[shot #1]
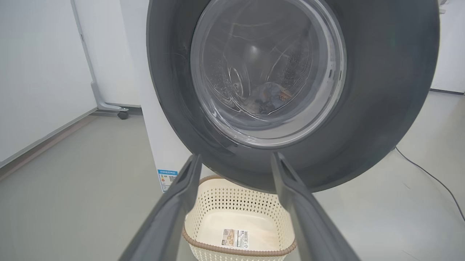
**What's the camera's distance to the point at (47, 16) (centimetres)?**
72.1

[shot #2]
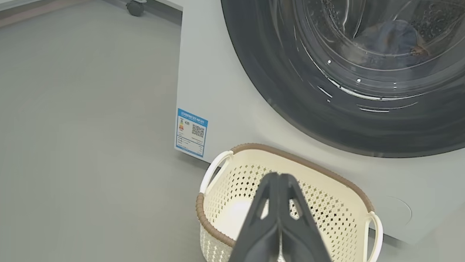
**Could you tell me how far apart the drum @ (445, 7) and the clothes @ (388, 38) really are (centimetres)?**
8.2

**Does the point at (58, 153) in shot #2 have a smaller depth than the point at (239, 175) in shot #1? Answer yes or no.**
No

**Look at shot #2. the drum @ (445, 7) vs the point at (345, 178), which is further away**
point at (345, 178)

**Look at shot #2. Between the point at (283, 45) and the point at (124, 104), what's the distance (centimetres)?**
50.8

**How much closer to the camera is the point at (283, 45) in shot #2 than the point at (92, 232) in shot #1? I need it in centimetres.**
9.6

